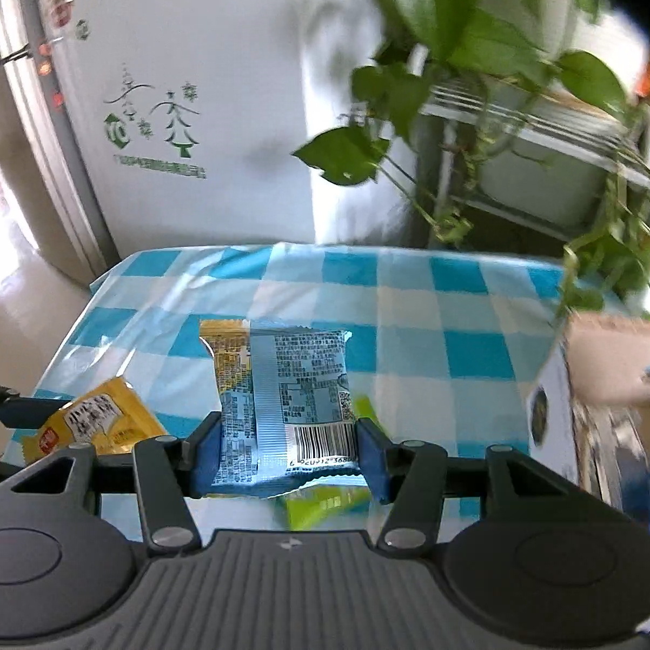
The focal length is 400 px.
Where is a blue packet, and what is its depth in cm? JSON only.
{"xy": [279, 377], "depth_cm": 14.2}
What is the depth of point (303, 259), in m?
0.411
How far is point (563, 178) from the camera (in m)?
0.439
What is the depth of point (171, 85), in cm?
38.3
